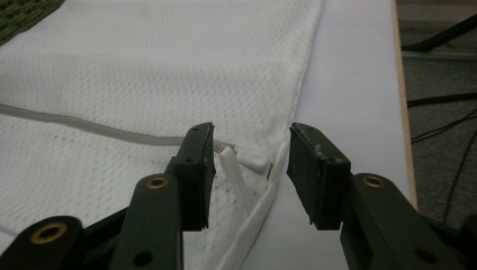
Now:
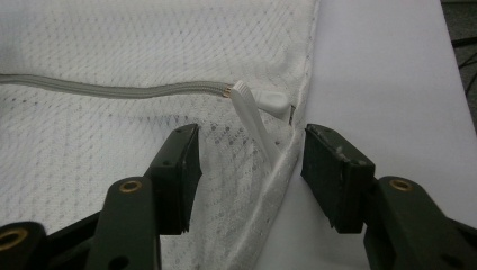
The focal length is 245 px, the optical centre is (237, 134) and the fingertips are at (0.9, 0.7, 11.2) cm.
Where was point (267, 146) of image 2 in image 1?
[246, 196]
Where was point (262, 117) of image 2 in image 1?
[244, 173]
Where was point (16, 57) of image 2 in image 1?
[61, 102]
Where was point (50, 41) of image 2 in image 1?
[89, 91]
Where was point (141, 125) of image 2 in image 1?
[152, 167]
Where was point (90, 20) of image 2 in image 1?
[122, 77]
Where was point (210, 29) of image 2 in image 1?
[216, 93]
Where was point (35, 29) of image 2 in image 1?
[79, 81]
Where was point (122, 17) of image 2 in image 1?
[147, 77]
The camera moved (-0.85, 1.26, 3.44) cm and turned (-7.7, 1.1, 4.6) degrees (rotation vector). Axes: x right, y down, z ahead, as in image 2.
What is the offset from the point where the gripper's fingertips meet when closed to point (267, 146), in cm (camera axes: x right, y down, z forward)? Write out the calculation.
Same point in image 1: (246, 196)
Lens distortion: small
Without the rotation = (246, 196) rotated by (7.7, -1.1, -4.6) degrees = (245, 161)
Disparity in x = 245 - 267 = -22 px
Pixels from centre = 245 - 237 = 8 px
Depth = (focal length × move right - pixels from centre × move ahead) / disparity = (245 × (-0.85) - 8 × 3.44) / (-22) = (-208.25 - 27.52) / (-22) = -235.77 / (-22) = 10.7 cm
Right of the camera = (x - centre x) × depth / focal length = (267 - 237) × 10.7 / 245 = 1.3 cm
Down from the camera = (y - centre y) × depth / focal length = (146 - 134) × 10.7 / 245 = 0.5 cm
From the fingertips = (right, down, depth) - fingertips = (1.3, 0.5, 10.7) - (0.9, 0.7, 11.2) = (0.4, -0.2, -0.5) cm
Between the fingers? yes
